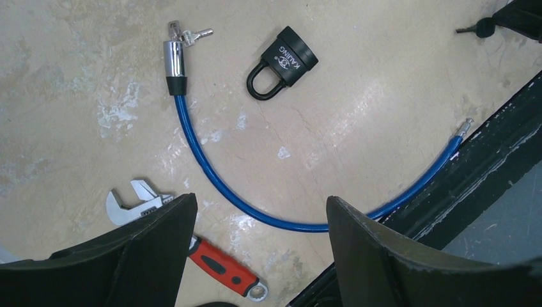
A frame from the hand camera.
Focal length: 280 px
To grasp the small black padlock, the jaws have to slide right.
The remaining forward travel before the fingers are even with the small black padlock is 22.4 centimeters.
